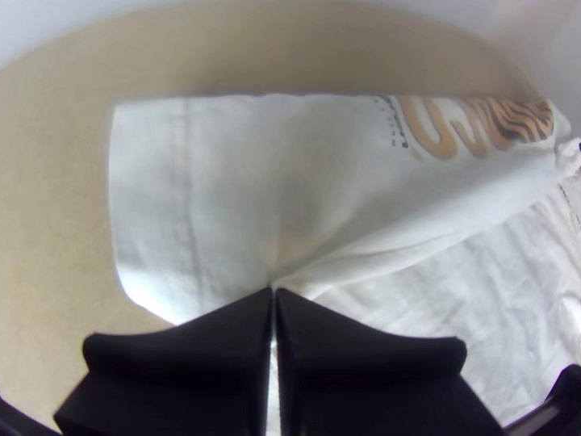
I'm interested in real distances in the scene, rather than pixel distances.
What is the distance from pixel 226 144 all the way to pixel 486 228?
7.33 inches

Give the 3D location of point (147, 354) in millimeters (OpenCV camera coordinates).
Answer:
(-22, 21, 36)

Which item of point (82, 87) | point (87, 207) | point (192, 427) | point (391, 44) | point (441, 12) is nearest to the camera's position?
point (192, 427)

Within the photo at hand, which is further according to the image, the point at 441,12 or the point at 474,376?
the point at 441,12

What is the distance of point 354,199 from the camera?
0.476 feet

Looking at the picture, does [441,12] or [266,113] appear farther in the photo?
[441,12]

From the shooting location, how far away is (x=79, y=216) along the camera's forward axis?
0.378 feet

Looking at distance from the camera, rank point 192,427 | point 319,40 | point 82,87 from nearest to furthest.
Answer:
1. point 192,427
2. point 82,87
3. point 319,40

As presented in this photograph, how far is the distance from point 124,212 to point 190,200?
1.37 inches

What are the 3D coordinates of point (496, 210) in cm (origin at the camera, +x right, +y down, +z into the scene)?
(15.6, -0.7, 16.8)

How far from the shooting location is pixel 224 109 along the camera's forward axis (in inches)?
6.02

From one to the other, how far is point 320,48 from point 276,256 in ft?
0.65

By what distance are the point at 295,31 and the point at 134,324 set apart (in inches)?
10.51

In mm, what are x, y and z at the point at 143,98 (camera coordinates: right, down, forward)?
(-96, -80, 154)

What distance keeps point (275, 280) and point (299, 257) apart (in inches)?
0.63

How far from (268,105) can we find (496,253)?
18.9 cm

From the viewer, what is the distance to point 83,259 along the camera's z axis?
0.11 m

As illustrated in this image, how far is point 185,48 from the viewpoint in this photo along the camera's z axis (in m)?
0.18

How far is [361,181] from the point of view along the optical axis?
150 mm

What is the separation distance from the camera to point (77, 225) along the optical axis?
113 mm

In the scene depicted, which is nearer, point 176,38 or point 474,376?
point 474,376

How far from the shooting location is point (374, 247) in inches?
5.33

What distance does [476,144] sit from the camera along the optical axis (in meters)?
0.20
